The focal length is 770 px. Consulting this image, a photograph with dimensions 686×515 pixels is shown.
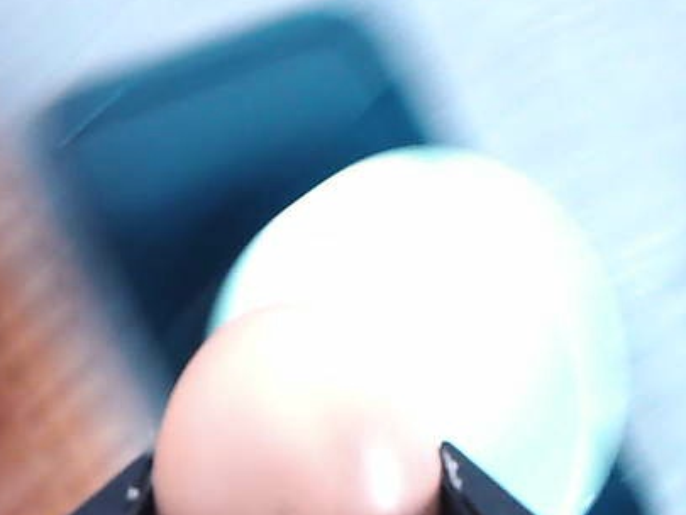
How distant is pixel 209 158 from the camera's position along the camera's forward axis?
305 mm

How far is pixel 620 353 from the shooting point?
1.202 feet

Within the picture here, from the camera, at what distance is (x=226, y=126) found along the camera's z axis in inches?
12.29

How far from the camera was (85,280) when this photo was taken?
0.887 feet

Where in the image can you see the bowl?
[486, 305]

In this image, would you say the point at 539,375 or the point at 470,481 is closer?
the point at 470,481

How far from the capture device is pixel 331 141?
331mm

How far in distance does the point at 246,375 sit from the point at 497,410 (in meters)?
0.208

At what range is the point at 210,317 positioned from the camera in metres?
0.286

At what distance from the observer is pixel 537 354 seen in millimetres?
299

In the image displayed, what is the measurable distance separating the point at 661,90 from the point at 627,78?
2.2 centimetres

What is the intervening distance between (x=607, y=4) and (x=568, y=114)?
8.0 centimetres

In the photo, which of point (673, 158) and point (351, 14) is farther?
point (673, 158)

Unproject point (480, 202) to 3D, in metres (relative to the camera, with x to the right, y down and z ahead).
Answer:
(0.052, -0.021, 0.295)

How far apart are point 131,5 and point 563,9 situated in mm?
227

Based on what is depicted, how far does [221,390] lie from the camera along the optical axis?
4.14 inches

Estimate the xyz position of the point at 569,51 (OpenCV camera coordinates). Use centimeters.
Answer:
(11.7, -10.6, 40.9)

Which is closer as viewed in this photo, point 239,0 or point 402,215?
point 402,215
